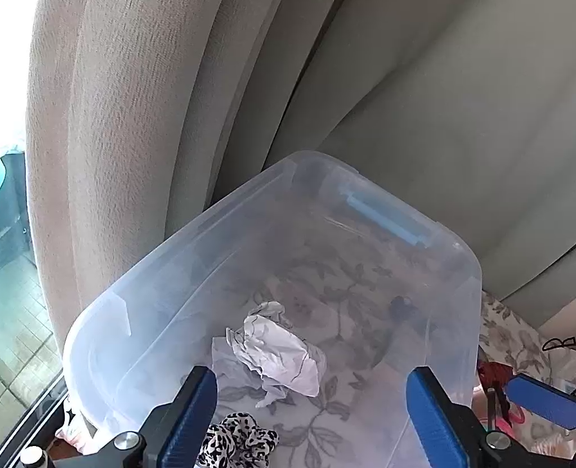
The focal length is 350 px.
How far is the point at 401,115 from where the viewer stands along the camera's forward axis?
0.426 meters

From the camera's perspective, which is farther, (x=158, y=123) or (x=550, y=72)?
(x=550, y=72)

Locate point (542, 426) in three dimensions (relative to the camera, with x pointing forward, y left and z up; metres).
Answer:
(0.362, -0.393, -0.283)

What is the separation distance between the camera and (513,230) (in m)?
0.441

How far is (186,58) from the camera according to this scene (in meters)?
0.154

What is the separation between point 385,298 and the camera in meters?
0.459

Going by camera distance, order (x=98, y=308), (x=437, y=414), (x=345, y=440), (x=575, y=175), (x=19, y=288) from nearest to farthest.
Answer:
1. (x=437, y=414)
2. (x=98, y=308)
3. (x=345, y=440)
4. (x=575, y=175)
5. (x=19, y=288)

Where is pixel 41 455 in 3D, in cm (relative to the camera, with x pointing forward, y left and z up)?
(5.8, 6.5, -5.3)

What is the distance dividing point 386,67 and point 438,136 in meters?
0.115

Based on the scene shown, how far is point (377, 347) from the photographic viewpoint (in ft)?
1.284

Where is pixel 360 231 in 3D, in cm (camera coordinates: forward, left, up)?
(35.4, -7.5, 0.4)

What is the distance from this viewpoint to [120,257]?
21.1 cm

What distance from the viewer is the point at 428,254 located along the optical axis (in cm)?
32.9

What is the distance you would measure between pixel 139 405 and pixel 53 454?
0.544m

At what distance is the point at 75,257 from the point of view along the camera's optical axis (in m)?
0.210

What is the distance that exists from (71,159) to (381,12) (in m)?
0.379

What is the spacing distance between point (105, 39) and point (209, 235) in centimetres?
13.9

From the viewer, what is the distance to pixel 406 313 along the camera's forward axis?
0.430 m

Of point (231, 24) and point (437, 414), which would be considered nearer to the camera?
point (437, 414)

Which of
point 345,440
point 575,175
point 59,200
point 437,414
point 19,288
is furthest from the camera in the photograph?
point 19,288

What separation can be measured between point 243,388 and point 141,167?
22.7 cm

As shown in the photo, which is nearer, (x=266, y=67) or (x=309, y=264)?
(x=266, y=67)

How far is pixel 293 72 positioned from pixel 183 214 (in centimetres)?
25.2
